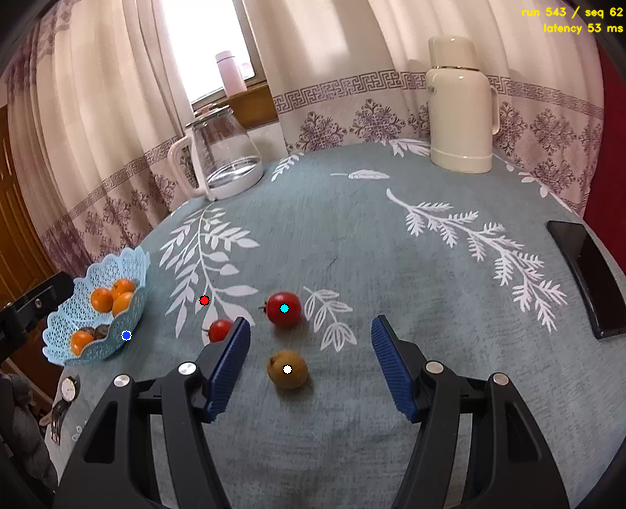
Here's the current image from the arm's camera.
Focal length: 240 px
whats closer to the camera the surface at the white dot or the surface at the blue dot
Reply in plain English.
Between the surface at the white dot and the surface at the blue dot, the lens is nearest to the surface at the white dot.

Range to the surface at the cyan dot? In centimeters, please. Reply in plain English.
The surface at the cyan dot has a depth from the camera of 18.4 centimetres.

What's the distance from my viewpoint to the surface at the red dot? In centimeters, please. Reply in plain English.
The range from the camera to the surface at the red dot is 24.4 centimetres.

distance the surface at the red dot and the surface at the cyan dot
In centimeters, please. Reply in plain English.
The distance of the surface at the red dot from the surface at the cyan dot is about 11.3 centimetres.

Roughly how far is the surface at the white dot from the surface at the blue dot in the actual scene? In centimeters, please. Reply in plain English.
The Euclidean distance from the surface at the white dot to the surface at the blue dot measures 19.9 centimetres.

